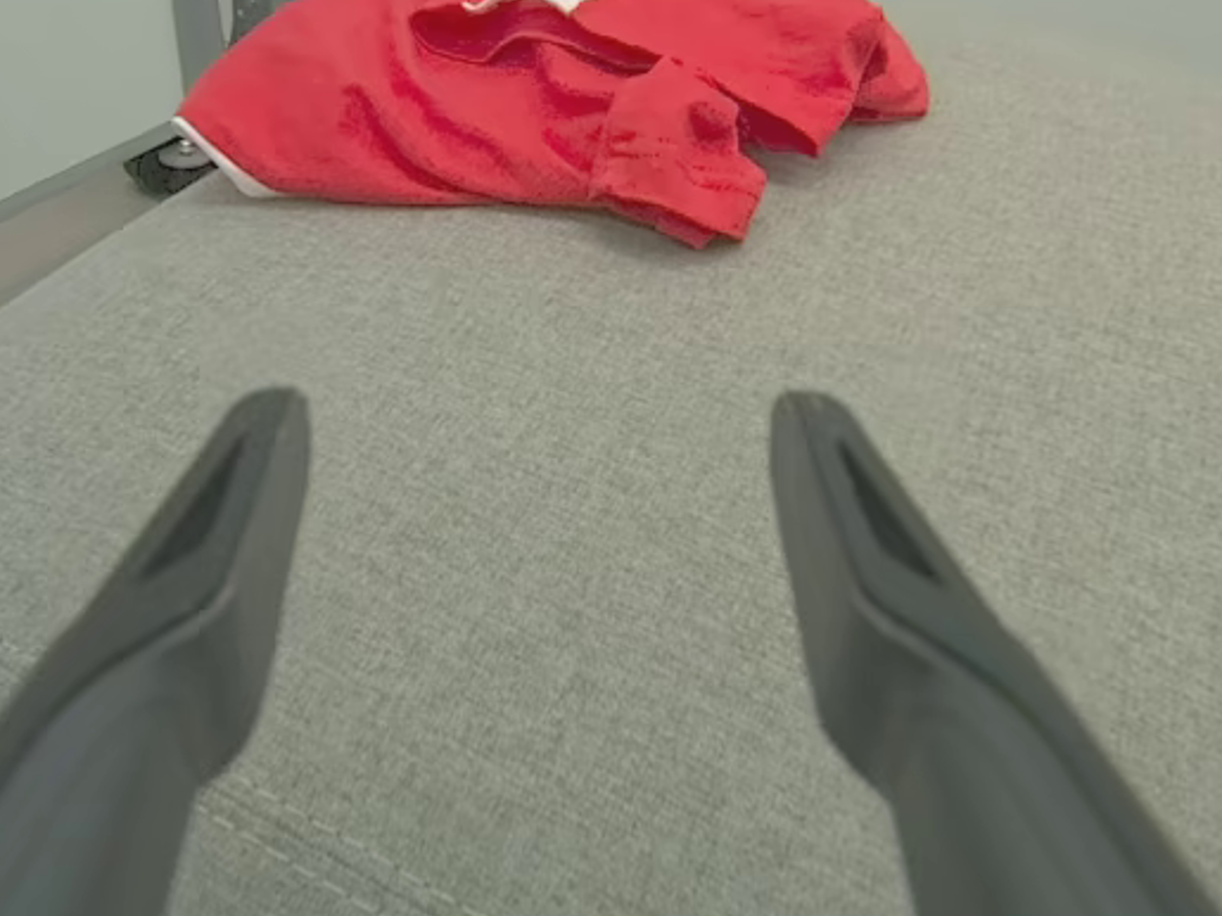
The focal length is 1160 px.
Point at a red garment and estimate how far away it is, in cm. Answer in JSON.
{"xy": [561, 72], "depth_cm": 36.3}
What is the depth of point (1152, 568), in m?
0.24
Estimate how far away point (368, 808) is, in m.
0.22
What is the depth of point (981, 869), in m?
0.07
